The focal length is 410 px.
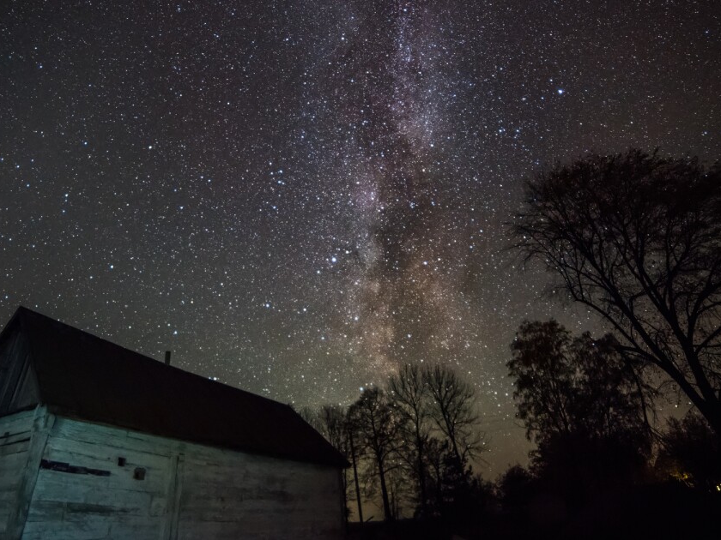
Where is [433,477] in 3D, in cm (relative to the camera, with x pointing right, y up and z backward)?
(557, -1657, -3340)

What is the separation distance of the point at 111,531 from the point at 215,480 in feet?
10.6

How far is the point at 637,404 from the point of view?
1492cm

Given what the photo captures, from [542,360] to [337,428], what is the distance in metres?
22.1

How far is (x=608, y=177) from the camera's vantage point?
48.0 ft

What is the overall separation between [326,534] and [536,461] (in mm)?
21910

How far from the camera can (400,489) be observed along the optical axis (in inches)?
1419

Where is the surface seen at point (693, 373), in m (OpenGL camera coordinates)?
(9.07, -2.86, -12.52)

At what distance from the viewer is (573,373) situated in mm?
25921

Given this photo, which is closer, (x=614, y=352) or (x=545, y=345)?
(x=614, y=352)

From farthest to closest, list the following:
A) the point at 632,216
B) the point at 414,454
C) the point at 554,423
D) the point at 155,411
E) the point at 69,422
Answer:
1. the point at 414,454
2. the point at 554,423
3. the point at 632,216
4. the point at 155,411
5. the point at 69,422

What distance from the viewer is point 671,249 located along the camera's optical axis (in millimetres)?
13619

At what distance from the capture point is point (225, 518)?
11584mm

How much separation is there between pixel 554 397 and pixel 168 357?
22638 millimetres

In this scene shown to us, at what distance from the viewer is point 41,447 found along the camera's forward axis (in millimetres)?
8191

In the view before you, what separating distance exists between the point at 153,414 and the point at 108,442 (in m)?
1.60

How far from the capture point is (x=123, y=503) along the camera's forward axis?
9.26 metres

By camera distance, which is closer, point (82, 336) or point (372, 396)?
point (82, 336)

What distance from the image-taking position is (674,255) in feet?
44.5

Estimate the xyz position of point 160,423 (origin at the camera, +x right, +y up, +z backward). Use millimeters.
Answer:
(-5642, -4307, -10828)

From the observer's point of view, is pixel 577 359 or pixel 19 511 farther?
pixel 577 359

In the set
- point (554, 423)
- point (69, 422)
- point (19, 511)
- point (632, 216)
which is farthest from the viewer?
point (554, 423)

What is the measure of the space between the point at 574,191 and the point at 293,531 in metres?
15.4
